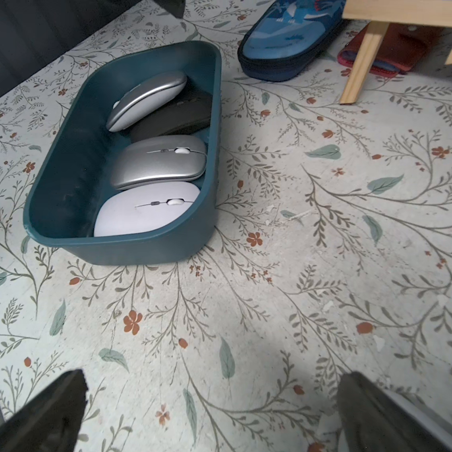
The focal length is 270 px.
**As seen in the frame, should the dark teal storage box at (71, 190) be carried up or down to reach the white mouse at (161, 87)?**
up

**To bring the silver mouse at (169, 157) to the dark teal storage box at (71, 190), should the robot move it toward the left or the right side of the image?**
left

**Getting the white mouse at (161, 87) to the dark teal storage box at (71, 190) means moving it which way on screen, right or left?**
left

**Is a finger opening of 5 cm wide enough for the white mouse at (161, 87)?**
yes

**Using the white mouse at (161, 87) as the anchor, which vertical direction in the image is the silver mouse at (169, 157)? Answer up or down.**
down

